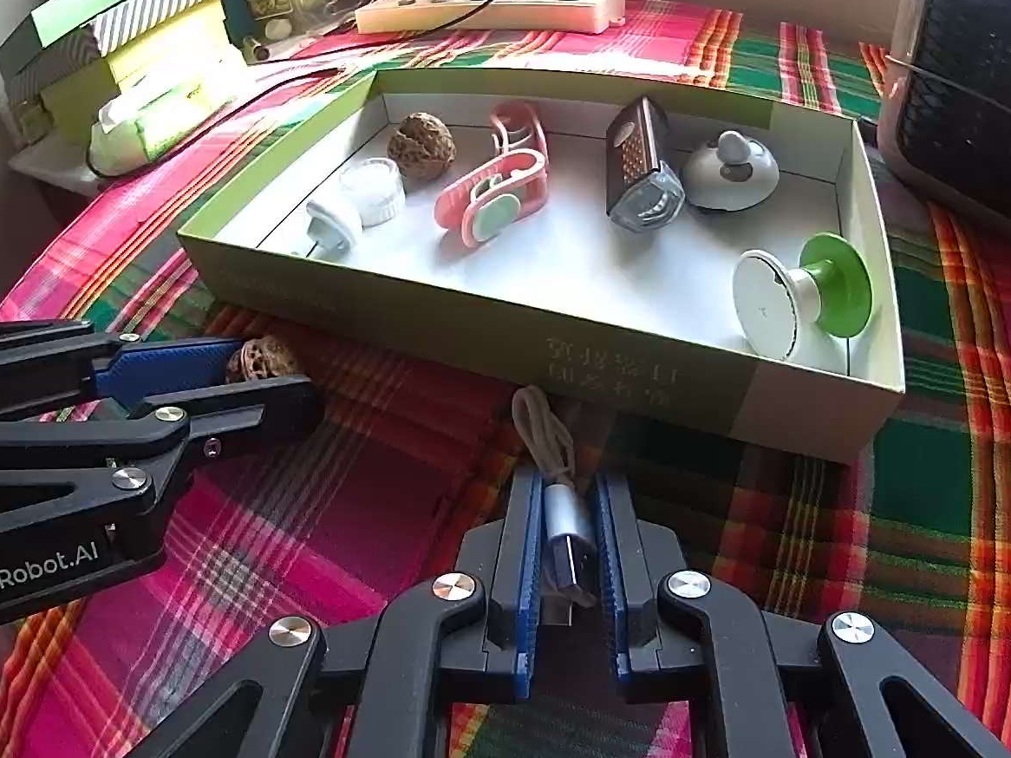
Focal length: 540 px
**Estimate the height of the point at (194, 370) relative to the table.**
2.4 centimeters.

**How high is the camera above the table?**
12.6 centimeters.

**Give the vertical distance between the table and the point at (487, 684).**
4.6 centimeters.

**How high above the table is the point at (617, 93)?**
2.9 centimeters.

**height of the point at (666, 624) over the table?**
4.1 centimeters.

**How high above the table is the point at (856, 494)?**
0.0 centimeters.

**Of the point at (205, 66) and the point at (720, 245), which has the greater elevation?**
The point at (205, 66).

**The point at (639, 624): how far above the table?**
4.4 centimeters.

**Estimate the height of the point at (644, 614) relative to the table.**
4.3 centimeters.

